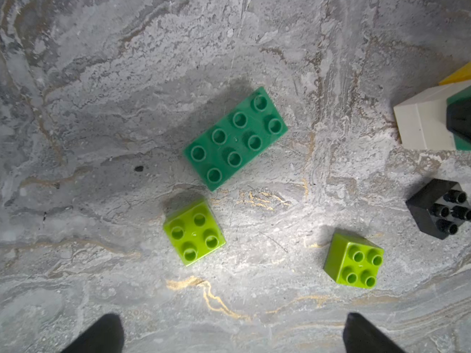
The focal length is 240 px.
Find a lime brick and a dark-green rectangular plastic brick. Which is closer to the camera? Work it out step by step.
Lime brick: pixel (354, 256), depth ≈ 17.6 cm
Dark-green rectangular plastic brick: pixel (244, 133), depth ≈ 14.8 cm
Comparison: 14.8 < 17.6
Closer: dark-green rectangular plastic brick
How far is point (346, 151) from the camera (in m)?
0.180
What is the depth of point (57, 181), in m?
0.156
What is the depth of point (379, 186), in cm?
19.0
